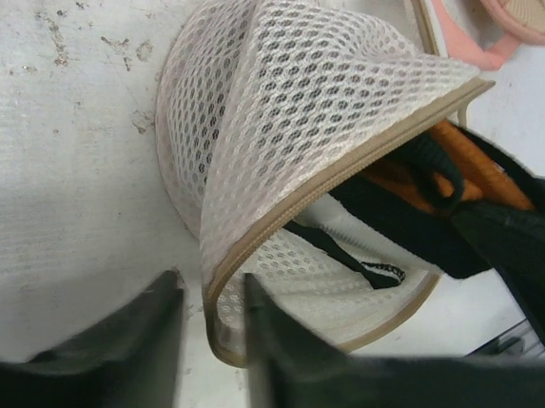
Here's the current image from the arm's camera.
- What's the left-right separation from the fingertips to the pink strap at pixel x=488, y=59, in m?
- 0.229m right, more or less.
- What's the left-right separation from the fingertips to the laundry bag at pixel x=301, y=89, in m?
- 0.026m right, more or less.
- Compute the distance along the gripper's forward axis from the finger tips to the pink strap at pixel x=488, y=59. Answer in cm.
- Around 25.8cm to go.
